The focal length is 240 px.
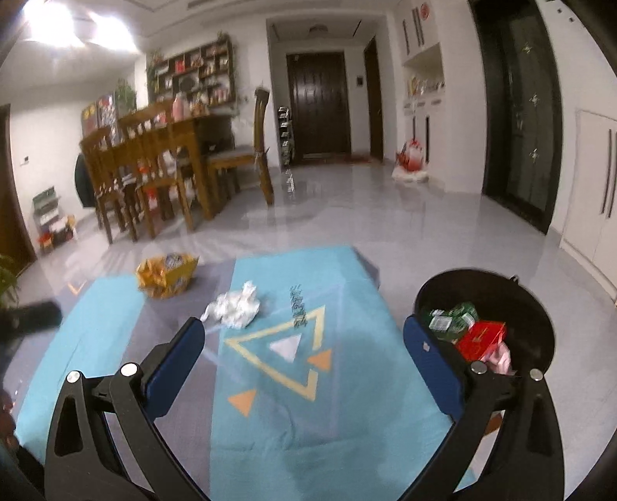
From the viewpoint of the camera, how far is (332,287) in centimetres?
37.6

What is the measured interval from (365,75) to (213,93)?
2.768m

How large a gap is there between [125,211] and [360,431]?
1.886 meters

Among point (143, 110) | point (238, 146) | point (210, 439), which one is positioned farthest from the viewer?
point (238, 146)

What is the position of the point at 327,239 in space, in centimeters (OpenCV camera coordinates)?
(9.8, -5.7, 125.1)

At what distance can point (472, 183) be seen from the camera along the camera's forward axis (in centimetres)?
184.1

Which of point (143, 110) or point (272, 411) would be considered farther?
point (143, 110)

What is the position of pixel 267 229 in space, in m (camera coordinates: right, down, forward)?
(-0.249, -0.126, 1.430)

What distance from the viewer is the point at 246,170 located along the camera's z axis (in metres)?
2.761

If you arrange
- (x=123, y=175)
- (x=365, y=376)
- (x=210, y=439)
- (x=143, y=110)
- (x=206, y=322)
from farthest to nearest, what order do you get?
(x=123, y=175)
(x=143, y=110)
(x=206, y=322)
(x=365, y=376)
(x=210, y=439)

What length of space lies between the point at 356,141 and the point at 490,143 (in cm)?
284.0

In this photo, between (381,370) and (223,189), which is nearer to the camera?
(381,370)

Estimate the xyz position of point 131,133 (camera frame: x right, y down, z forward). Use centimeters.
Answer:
(-121.6, -80.2, 116.6)

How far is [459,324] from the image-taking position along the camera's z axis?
0.957 ft

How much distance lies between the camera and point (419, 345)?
90mm

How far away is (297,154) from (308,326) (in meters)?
4.361

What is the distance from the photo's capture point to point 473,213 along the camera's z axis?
57.63 inches

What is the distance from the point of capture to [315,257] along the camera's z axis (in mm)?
469

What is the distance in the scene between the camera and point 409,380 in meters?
0.214

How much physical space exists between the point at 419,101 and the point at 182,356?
2.822 metres

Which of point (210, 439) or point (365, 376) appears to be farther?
point (365, 376)

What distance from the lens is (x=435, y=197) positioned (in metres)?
1.784

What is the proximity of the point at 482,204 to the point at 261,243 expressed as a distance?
179.9 centimetres
